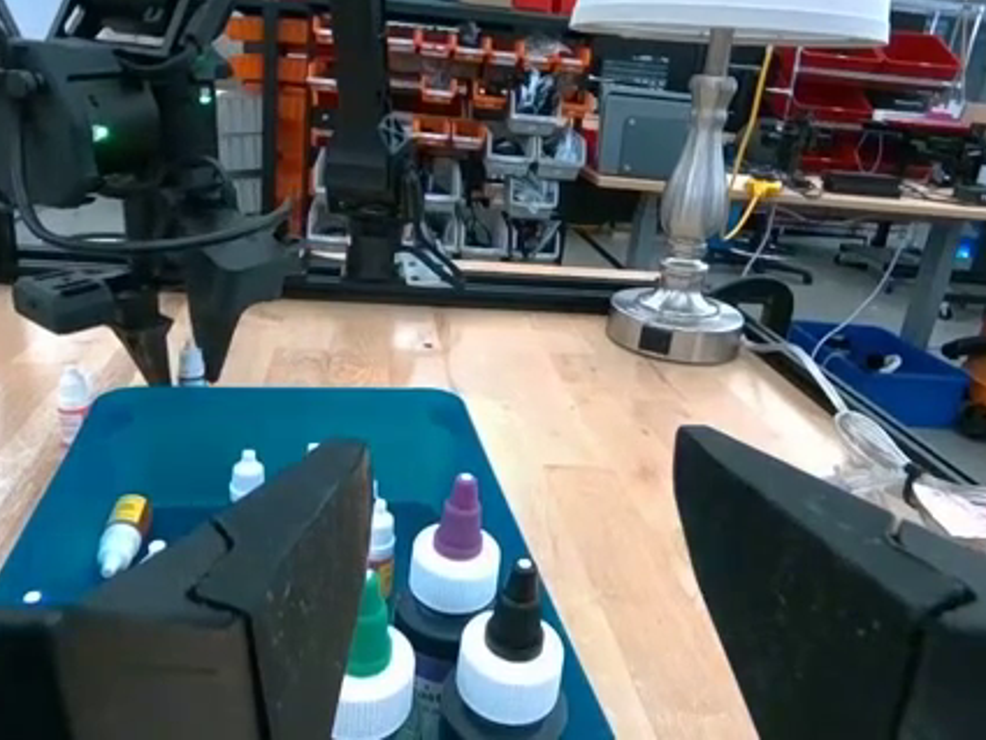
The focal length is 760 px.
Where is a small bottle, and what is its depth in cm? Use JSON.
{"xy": [128, 527], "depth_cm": 35.4}
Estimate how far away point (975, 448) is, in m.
2.46
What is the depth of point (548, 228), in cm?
233.0
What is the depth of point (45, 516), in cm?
30.9
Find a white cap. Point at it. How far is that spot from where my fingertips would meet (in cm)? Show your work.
Where the fingertips would meet: pixel (524, 453), depth ≈ 10.9 cm
White cap: pixel (509, 690), depth ≈ 18.8 cm
Forward = object depth - fingertip depth = 18.8 - 10.9 = 7.9 cm
Right of the fingertips ≈ 0.4 cm
Down from the fingertips ≈ 7.3 cm
Distance = √(forward² + right² + down²) = √(7.9² + 0.4² + 7.3²) = 10.8 cm
